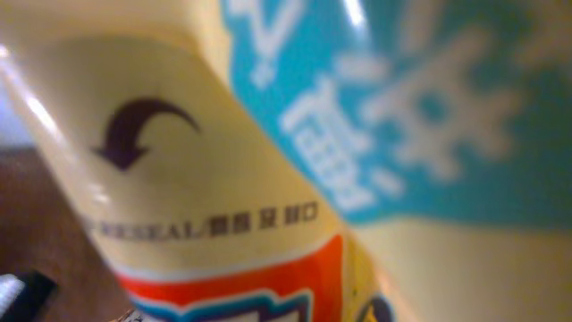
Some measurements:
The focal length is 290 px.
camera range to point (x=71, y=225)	40.8cm
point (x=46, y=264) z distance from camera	40.1cm
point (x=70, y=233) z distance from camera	40.4cm
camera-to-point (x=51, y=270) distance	39.2cm
